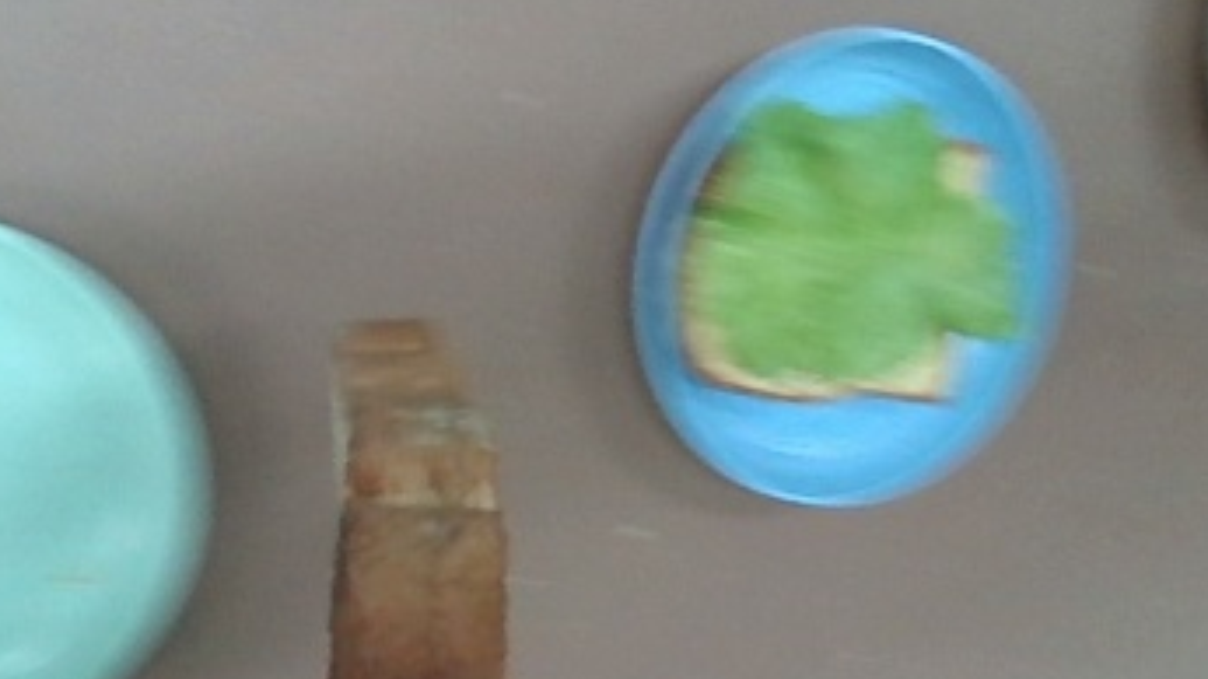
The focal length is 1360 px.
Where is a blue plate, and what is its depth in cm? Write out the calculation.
Pixel: (863, 449)
Edge pixels: (804, 503), (898, 33)
Apparent size = √((898 - 804)² + (503 - 33)²) = 479 px
Actual size ≈ 19.9 cm
Distance from the camera = focal length · actual size / apparent size = 1360 · 19.9 / 479 = 56.5 cm
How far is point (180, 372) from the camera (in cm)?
49.6
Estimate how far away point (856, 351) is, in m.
0.563
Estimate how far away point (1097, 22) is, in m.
0.599
